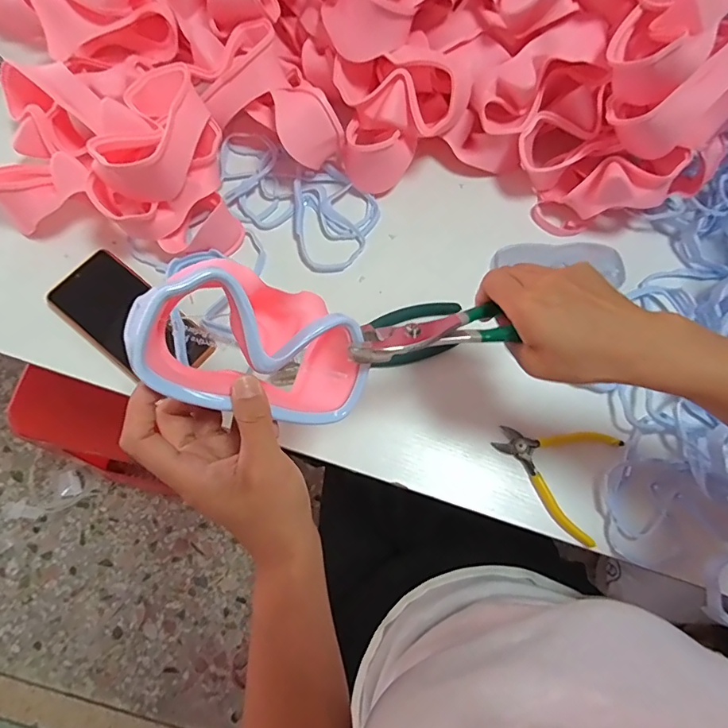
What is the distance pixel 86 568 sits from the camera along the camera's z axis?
1.123m

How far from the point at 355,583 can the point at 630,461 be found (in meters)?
0.365

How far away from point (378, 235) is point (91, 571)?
109.2 centimetres

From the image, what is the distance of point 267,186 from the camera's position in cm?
53.9

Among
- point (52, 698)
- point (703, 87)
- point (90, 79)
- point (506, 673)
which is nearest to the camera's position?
point (506, 673)

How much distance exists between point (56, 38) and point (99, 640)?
1169 millimetres

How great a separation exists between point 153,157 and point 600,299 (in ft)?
1.254

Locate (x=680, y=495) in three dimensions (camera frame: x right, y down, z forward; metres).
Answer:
(0.304, 0.126, 0.455)

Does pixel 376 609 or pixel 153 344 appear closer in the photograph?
pixel 153 344

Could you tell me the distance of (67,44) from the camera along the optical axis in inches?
19.92

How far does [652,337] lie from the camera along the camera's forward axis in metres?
0.299

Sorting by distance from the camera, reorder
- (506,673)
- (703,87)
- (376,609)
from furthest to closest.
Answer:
(376,609), (703,87), (506,673)

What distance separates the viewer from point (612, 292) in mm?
319

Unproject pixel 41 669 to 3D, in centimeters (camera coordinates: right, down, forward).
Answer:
(-72.2, 68.4, 106.2)

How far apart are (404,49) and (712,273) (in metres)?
0.418

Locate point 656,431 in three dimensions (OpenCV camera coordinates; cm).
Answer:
(29.2, 6.8, 47.3)

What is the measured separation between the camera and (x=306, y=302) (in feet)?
1.039

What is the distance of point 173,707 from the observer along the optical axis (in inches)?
41.51

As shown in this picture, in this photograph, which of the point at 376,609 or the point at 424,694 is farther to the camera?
the point at 376,609

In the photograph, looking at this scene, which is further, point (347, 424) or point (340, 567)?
point (340, 567)

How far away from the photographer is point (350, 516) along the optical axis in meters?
0.625

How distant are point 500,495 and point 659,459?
16.2 cm

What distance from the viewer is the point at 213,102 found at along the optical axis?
1.583 ft
